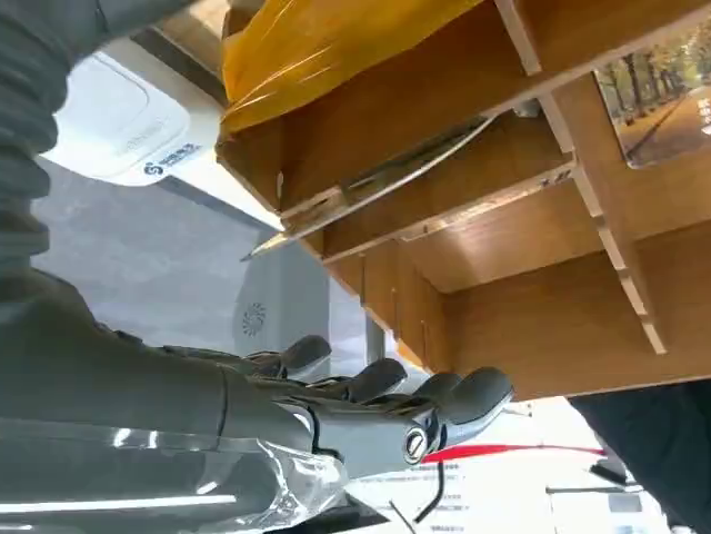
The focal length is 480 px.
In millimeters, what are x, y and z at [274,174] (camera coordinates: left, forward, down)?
(29, 178, -34)

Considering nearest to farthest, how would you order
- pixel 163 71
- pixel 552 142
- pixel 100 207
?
pixel 552 142, pixel 163 71, pixel 100 207

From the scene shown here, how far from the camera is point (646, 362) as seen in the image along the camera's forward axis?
0.19 meters

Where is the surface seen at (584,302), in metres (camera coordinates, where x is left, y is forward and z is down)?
(-0.104, 0.214, 0.016)

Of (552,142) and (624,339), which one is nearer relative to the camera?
(552,142)

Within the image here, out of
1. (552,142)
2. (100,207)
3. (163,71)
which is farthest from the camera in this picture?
(100,207)

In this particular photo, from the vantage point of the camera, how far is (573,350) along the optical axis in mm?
210

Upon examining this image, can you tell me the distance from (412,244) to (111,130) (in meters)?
0.14

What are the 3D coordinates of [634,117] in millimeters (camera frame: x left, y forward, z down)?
(-100, 169, -54)

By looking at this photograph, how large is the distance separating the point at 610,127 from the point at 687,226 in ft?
0.21

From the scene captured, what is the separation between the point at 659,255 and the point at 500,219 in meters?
0.07

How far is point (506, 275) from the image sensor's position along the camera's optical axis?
0.24 meters

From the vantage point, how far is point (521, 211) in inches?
8.37

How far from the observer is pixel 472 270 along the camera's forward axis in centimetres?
24.3

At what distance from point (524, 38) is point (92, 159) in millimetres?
193

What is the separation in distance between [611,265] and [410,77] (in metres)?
0.13

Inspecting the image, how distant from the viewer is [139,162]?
22.9cm

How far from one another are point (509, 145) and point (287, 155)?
8.1 cm

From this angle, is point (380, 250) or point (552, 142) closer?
point (552, 142)

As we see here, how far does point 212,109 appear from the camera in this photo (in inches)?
8.04

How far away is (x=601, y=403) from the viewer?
1.909 feet

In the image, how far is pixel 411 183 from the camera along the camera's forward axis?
170 mm

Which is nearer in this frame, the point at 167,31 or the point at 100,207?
the point at 167,31
